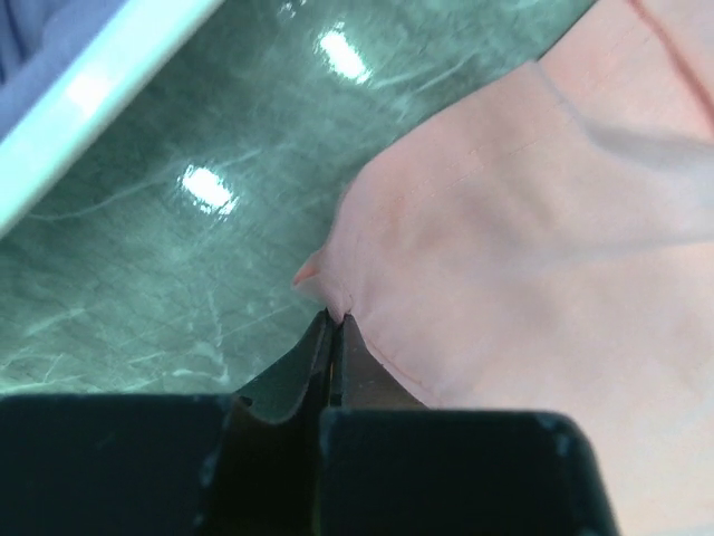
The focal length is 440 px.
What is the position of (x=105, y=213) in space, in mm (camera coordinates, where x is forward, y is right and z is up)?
(167, -97, 22)

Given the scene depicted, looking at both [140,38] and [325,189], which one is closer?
[140,38]

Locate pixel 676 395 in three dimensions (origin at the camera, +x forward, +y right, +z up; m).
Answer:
(0.231, 0.172, -0.067)

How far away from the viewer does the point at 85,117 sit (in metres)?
0.078

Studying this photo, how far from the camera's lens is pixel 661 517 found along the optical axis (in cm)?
25.9

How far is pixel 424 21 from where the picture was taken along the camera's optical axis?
15.6 cm

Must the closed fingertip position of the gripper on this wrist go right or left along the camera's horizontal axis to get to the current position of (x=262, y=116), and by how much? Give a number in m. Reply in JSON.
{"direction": "left", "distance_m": 0.028}

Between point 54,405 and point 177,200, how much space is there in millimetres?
147

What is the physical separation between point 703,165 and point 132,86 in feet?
0.709

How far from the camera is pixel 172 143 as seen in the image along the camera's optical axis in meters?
0.161

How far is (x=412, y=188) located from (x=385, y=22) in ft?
0.199

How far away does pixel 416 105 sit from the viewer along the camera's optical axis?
16.6cm

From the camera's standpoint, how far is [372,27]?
6.10 inches

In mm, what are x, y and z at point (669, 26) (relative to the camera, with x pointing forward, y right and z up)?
(167, 121, 94)

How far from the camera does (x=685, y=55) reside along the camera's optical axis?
0.561 feet

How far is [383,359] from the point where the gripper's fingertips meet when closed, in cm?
6.1

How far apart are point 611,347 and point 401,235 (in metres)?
0.126

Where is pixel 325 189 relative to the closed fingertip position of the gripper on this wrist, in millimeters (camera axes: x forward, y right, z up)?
(24, -6, 50)

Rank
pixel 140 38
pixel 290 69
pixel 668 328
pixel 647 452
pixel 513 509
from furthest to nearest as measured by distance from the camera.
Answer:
1. pixel 647 452
2. pixel 668 328
3. pixel 290 69
4. pixel 140 38
5. pixel 513 509

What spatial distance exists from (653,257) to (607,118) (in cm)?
7.1

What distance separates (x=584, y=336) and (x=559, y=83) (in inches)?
4.65

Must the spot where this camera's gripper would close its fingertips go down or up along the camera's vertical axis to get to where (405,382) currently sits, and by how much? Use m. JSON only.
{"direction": "down", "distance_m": 0.036}

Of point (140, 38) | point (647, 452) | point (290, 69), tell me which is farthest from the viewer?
point (647, 452)

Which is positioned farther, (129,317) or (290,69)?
(129,317)

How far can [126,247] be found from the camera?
6.81 inches

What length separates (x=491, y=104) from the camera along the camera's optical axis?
16.9cm

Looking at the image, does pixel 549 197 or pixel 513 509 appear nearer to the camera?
pixel 513 509
